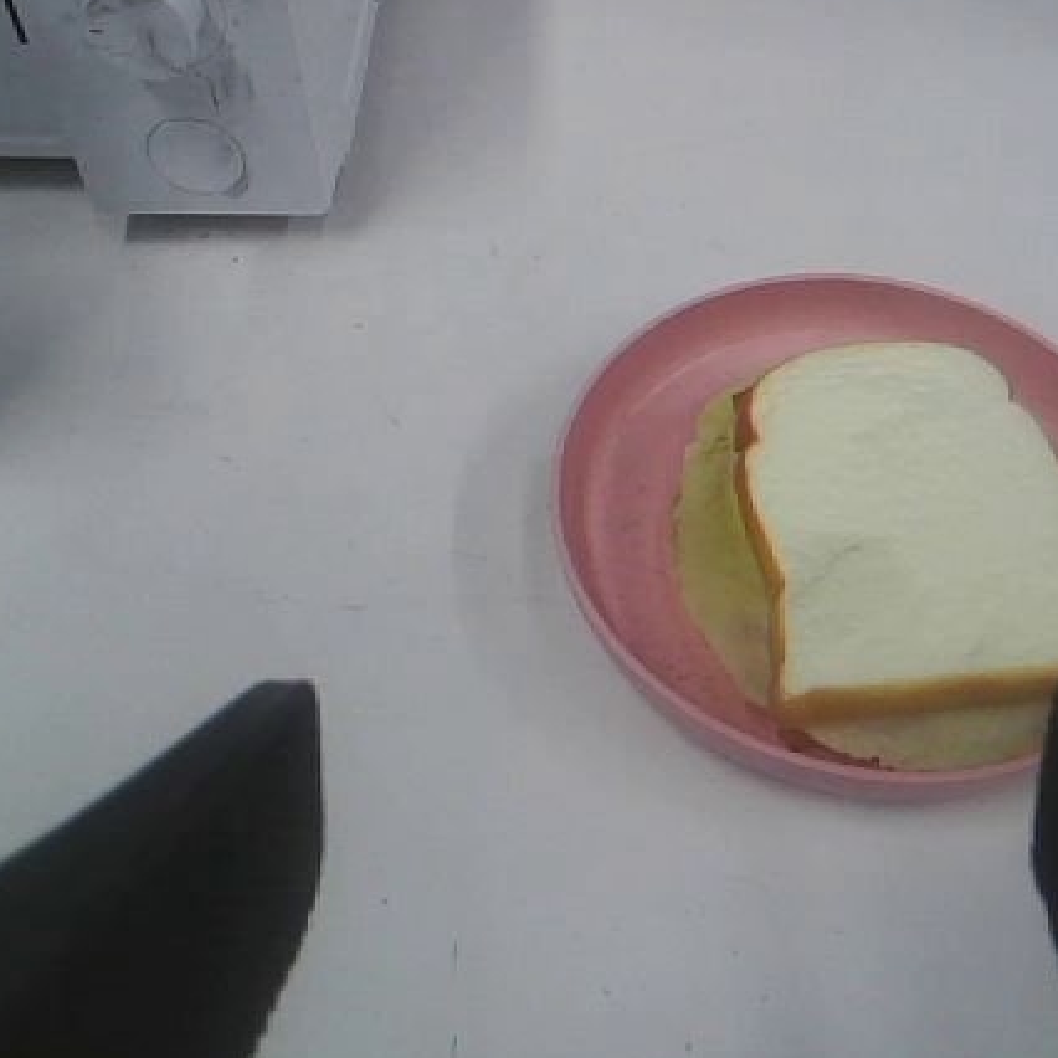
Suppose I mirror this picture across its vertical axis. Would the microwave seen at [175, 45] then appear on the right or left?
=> Right.
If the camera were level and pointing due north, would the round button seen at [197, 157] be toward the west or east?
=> West.
